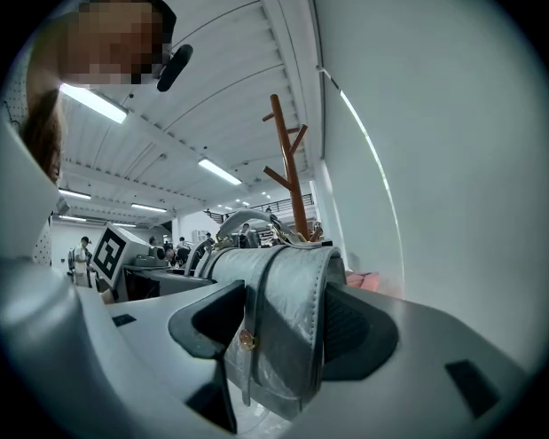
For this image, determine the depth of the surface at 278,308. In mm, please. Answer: 85
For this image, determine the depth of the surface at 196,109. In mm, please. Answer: 1320
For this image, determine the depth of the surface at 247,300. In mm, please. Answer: 93
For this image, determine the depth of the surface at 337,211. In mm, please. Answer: 2226
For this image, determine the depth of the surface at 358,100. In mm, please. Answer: 567
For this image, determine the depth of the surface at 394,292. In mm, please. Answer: 628
